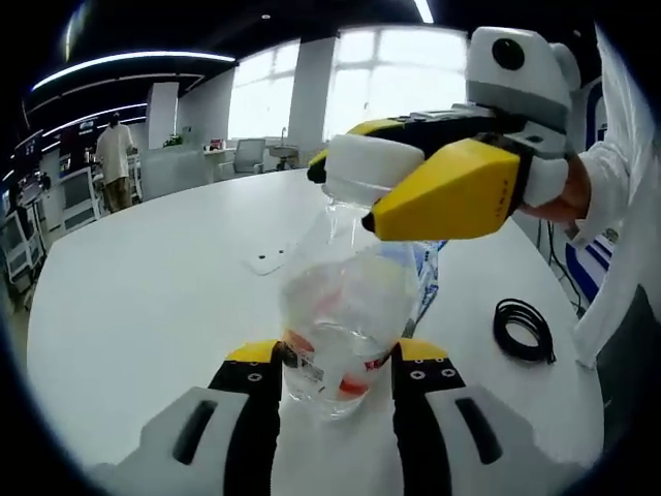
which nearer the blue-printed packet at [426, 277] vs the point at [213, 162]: the blue-printed packet at [426, 277]
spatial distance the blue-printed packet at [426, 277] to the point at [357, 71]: 2916 millimeters
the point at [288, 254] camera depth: 335 millimeters
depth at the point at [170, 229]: 357 millimeters
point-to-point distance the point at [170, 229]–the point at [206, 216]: 96 millimeters
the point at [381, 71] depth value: 1988 millimeters
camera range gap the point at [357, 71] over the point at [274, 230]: 1715 millimeters
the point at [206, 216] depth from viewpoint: 435 millimeters
